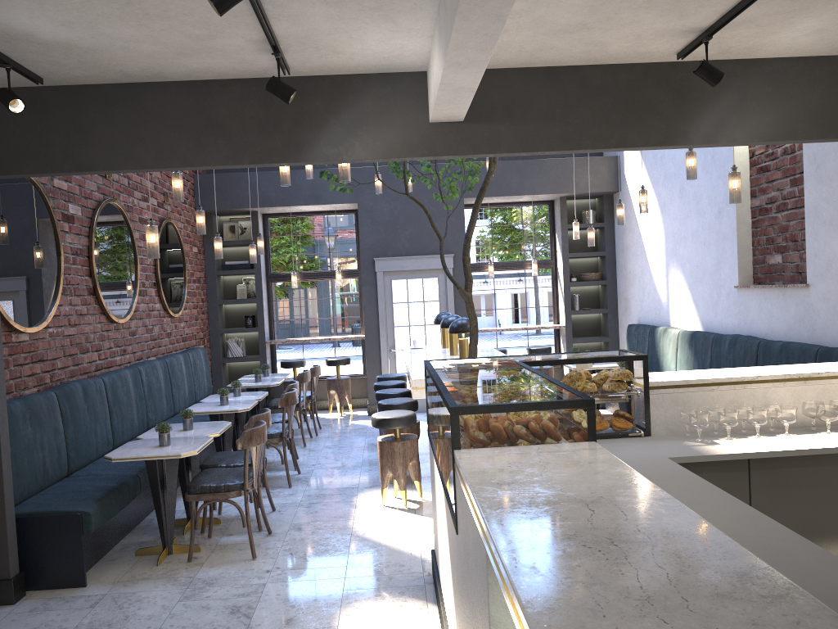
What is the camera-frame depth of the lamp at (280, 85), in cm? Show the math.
Edges: (276, 56), (289, 103)
True span across the view: about 25.4 cm
Span in pixels = sqrt((289 - 276)^2 + (103 - 56)^2) = 49 px
Focal length: about 730 px
Distance from the camera = focal length * true span / span in pixels = 730 * 25.4 / 49 = 378.4 cm
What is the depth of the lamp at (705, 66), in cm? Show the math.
Edges: (703, 42), (720, 80)
True span across the view: about 22.1 cm
Span in pixels = sqrt((720 - 703)^2 + (80 - 42)^2) = 42 px
Distance from the camera = focal length * true span / span in pixels = 730 * 22.1 / 42 = 384.1 cm
